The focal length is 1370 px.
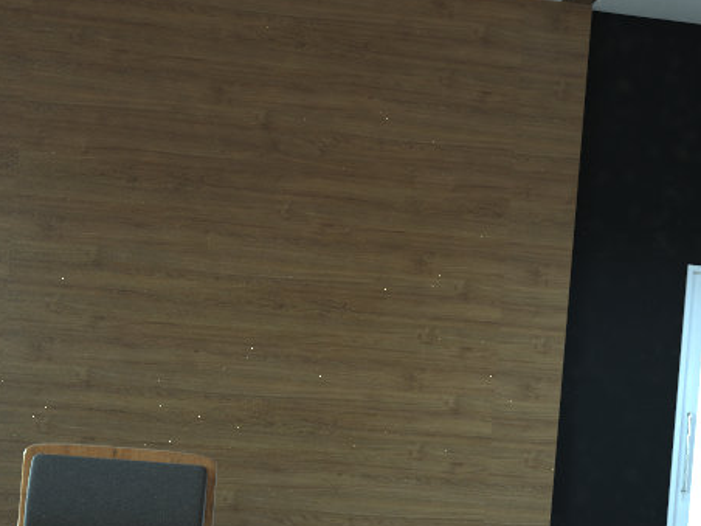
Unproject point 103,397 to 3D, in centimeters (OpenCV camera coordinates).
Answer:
(-146, 80, 827)

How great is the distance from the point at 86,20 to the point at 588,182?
320 centimetres

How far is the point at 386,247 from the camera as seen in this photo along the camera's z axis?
333 inches

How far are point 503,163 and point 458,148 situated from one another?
0.30m

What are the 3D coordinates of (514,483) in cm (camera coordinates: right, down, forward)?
(101, 137, 841)

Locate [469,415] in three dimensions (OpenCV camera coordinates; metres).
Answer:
(0.73, 0.94, 8.42)

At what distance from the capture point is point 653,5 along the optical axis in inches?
334

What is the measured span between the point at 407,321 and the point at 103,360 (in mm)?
1825

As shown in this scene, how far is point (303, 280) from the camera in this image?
331 inches

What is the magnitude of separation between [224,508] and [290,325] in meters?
1.17

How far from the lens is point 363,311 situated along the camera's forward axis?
331 inches

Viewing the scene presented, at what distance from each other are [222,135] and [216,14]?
73cm

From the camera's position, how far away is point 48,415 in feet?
27.1

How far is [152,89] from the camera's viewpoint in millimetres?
8420

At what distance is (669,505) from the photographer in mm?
8551

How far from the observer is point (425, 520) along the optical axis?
836cm

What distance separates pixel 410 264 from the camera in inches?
333

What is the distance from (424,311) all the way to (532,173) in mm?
1099
